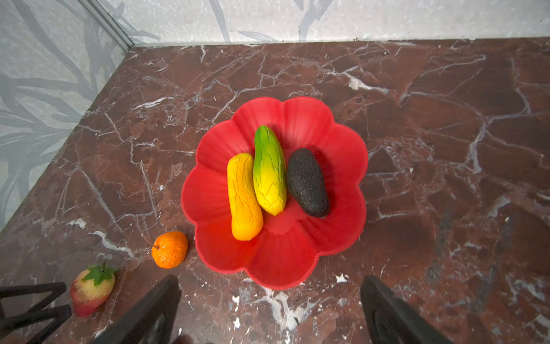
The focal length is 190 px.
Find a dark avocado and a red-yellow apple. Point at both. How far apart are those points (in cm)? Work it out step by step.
Dark avocado: pixel (308, 181), depth ~ 24.5 cm
Red-yellow apple: pixel (92, 287), depth ~ 27.9 cm
Gap across the image ~ 33.5 cm
Depth gap = 27.9 - 24.5 = 3.4 cm
Distance = sqrt(gap across the image**2 + depth gap**2) = sqrt(33.5**2 + 3.4**2) = 33.7 cm
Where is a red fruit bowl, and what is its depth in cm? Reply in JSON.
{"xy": [298, 119], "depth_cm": 30.5}
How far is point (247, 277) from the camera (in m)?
0.267
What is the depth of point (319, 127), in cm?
28.8
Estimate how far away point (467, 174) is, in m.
0.246
